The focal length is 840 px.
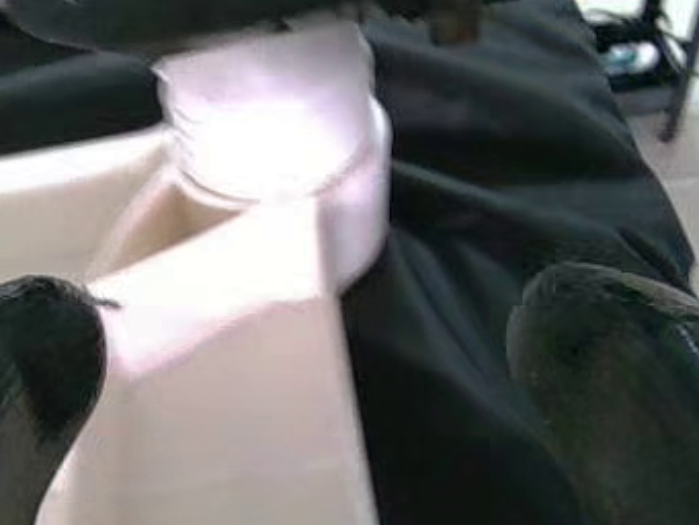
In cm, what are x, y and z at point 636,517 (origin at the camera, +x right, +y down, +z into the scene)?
(2.6, 2.3, 7.9)

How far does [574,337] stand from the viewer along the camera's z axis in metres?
0.09

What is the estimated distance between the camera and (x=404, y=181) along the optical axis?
0.793 ft

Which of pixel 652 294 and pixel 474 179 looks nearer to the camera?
pixel 652 294

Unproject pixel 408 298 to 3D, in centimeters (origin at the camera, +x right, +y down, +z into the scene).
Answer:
(1.5, 0.9, 21.6)

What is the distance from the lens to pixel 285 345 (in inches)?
7.76

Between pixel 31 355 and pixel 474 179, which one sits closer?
pixel 31 355

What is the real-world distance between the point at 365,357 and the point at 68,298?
12.1 cm

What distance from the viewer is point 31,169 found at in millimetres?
218

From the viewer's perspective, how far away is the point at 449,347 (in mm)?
208

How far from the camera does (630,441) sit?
0.263 feet

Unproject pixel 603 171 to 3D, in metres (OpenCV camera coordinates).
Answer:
(0.072, -0.026, 0.250)

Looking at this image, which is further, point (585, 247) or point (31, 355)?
point (585, 247)

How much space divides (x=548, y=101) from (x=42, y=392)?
21.2cm

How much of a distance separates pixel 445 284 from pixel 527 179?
4.9cm

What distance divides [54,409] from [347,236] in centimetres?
13.0

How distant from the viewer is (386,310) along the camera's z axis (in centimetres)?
21.4

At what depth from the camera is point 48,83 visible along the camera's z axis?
0.967ft

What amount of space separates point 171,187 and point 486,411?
9.4cm

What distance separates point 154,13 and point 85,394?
0.259 ft

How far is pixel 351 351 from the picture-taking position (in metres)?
0.21
